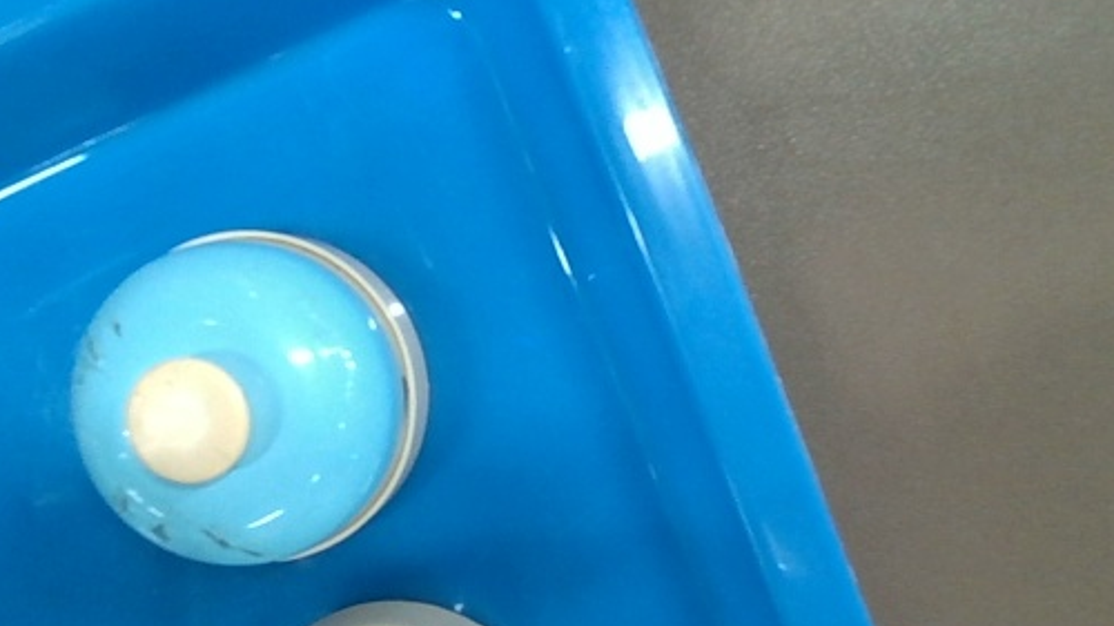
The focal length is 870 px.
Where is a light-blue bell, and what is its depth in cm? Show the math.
Position in the image: (250, 375)
Edges: (72, 397), (426, 397)
Size in pixels = 426 - 72 = 354 px
Real size: about 6.2 cm
Distance = focal length * real size / size in pixels = 870 * 6.2 / 354 = 15.2 cm
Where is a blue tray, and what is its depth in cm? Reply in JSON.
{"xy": [388, 67], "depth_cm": 16.8}
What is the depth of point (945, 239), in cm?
17.0
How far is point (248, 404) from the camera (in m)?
0.14
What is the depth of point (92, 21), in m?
0.15
